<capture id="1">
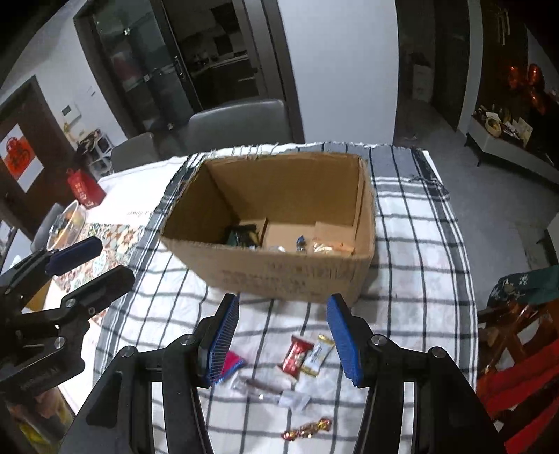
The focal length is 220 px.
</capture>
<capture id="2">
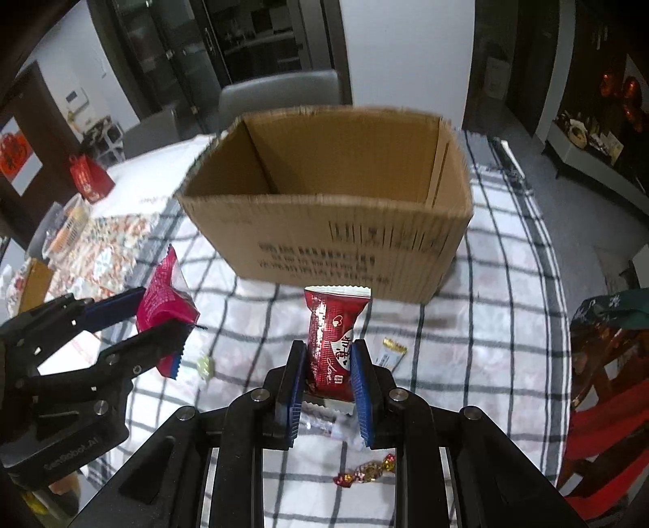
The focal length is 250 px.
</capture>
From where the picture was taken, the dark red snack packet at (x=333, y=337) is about 116 mm away.
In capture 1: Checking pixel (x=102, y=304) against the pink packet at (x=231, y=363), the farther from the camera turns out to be the pink packet at (x=231, y=363).
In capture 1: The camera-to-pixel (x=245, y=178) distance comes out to 315 mm.
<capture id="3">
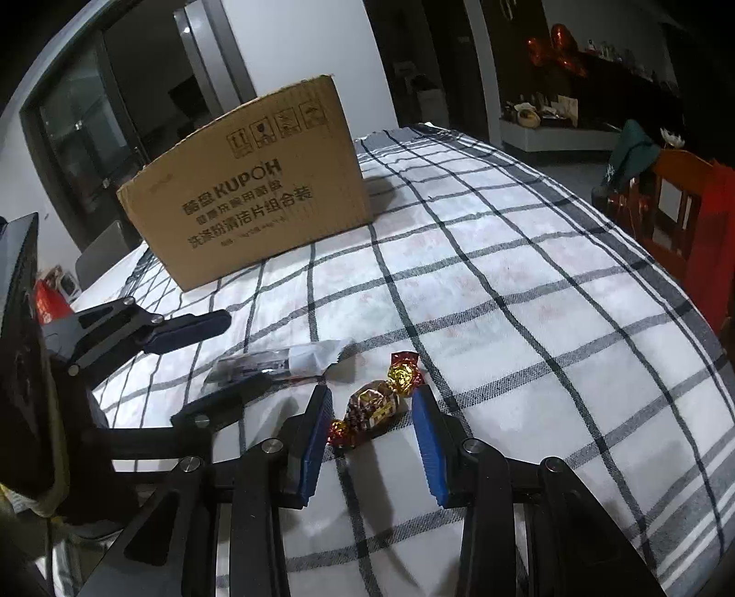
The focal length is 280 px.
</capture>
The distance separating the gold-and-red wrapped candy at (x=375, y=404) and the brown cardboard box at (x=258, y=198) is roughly 205 mm.
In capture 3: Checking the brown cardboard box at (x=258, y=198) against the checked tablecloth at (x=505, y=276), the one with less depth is the checked tablecloth.
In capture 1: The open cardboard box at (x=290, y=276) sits 222 mm from the camera.
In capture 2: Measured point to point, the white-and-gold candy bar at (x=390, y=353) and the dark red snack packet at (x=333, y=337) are 147 mm apart.
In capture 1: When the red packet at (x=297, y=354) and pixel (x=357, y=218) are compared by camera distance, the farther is pixel (x=357, y=218).
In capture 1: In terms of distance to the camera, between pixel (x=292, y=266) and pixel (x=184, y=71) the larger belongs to pixel (x=184, y=71).
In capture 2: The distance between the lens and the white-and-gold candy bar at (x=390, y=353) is 241 mm.
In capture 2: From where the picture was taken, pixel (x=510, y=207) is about 316 mm away.
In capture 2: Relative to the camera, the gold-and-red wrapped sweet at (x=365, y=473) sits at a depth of 180 mm.
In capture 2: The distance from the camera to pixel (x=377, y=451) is 203 mm.
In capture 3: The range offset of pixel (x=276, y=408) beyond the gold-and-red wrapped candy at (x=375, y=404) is 31 mm.
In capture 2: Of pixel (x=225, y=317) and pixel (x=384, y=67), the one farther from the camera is pixel (x=384, y=67).
